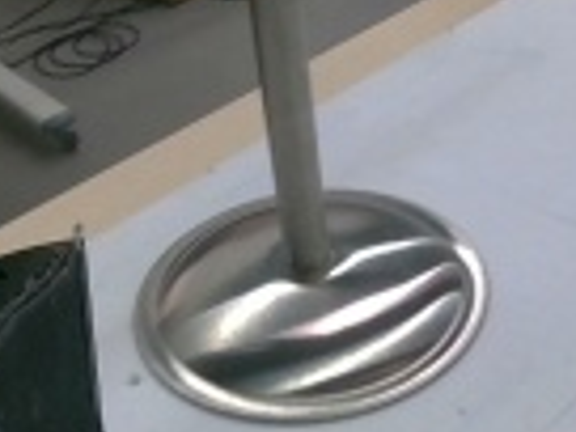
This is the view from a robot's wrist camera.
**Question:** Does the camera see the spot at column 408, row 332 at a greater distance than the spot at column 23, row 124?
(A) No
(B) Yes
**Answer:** (A) No

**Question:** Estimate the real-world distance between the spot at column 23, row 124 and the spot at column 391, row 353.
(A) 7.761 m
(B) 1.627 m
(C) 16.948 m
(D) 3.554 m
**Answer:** (B) 1.627 m

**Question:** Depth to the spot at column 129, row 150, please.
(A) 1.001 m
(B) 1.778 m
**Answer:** (B) 1.778 m

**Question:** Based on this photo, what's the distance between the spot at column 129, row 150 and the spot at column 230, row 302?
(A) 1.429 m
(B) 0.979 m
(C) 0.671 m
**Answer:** (A) 1.429 m

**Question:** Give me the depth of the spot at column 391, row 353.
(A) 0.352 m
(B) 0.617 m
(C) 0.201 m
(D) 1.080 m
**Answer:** (A) 0.352 m

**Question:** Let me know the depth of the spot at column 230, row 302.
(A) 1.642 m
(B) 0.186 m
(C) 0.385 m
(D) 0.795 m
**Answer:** (C) 0.385 m

